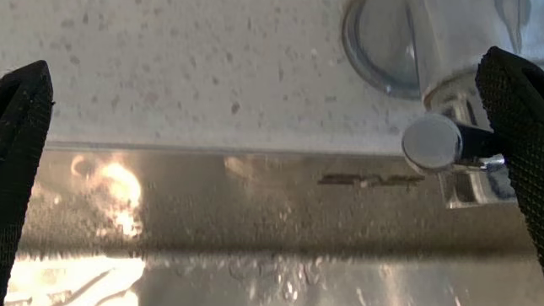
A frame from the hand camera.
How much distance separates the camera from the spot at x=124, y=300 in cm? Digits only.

36.4

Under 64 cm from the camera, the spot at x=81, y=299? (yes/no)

yes

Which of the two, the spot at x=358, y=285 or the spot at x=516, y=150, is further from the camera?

spot at x=358, y=285

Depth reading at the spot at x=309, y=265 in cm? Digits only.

40.2

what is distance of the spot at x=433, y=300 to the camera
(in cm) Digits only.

41.1

